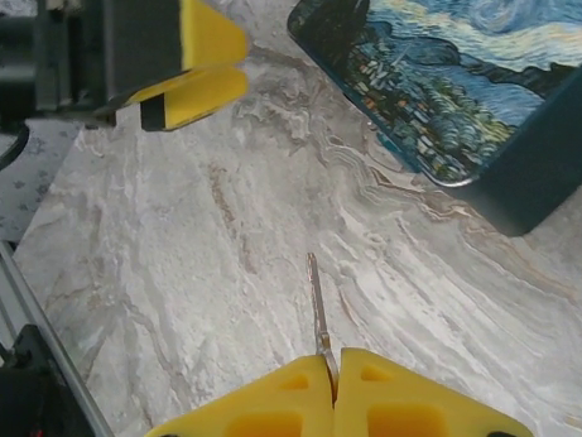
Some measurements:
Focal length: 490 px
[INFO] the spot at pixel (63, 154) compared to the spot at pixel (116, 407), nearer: The spot at pixel (116, 407).
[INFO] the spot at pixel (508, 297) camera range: 9.0 inches.
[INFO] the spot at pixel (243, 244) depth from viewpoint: 14.5 inches.
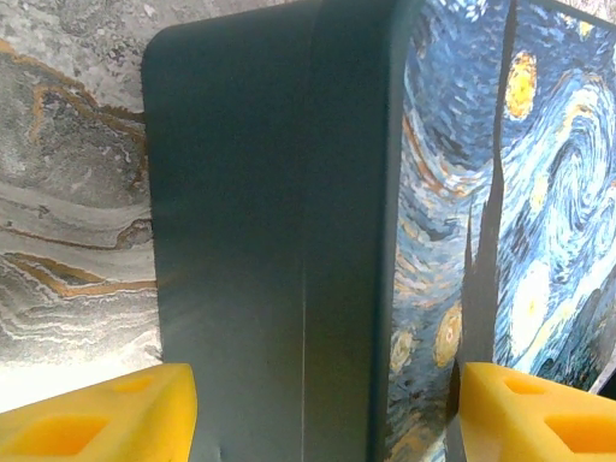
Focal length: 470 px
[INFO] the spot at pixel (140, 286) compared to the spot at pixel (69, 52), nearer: The spot at pixel (69, 52).
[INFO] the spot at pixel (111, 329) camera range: 4.7 inches.
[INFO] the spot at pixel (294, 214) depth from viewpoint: 3.0 inches.
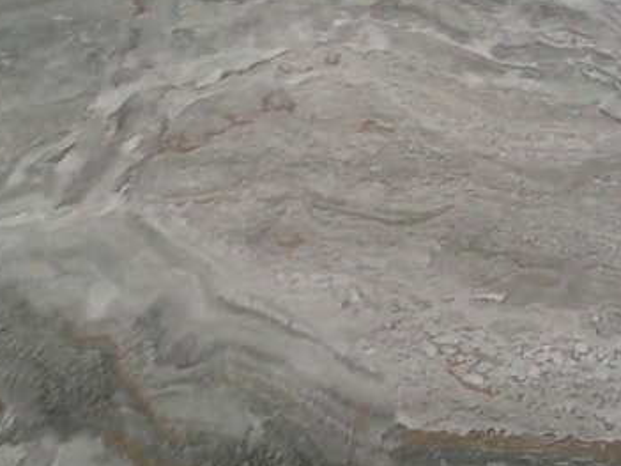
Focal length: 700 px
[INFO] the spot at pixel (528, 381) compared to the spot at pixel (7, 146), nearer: The spot at pixel (528, 381).
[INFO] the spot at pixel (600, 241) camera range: 8.7 inches.
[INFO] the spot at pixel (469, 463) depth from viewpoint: 7.0 inches.
